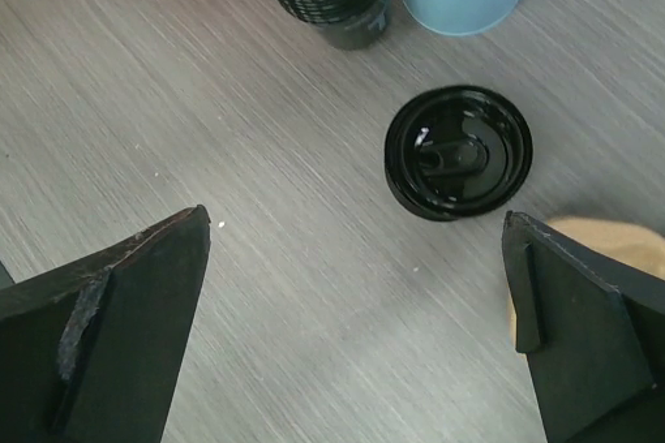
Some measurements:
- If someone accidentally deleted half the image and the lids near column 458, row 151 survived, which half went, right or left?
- left
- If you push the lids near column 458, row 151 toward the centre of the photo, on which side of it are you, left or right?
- right
